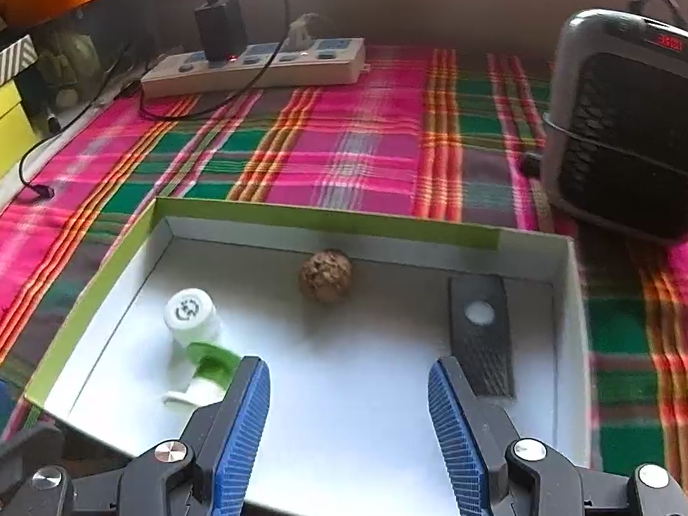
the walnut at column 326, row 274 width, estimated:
2.6 cm
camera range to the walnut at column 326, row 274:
20.9 cm
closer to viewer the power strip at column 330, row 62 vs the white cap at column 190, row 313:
the white cap
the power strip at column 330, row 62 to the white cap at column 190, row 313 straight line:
29.6 cm
